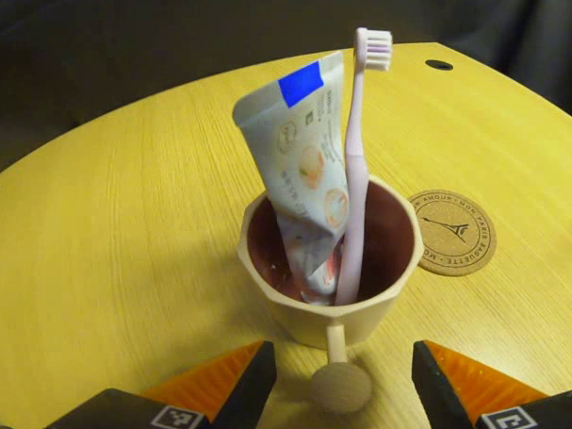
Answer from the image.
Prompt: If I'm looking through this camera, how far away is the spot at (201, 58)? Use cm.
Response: Looks like 39.1 centimeters.

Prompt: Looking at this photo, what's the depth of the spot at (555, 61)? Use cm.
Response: 45.4 centimeters or so.

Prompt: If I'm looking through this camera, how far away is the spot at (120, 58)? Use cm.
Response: Looks like 32.4 centimeters.

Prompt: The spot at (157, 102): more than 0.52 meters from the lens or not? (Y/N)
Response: N.

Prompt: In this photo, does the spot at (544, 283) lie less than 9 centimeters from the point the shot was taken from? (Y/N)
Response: N.

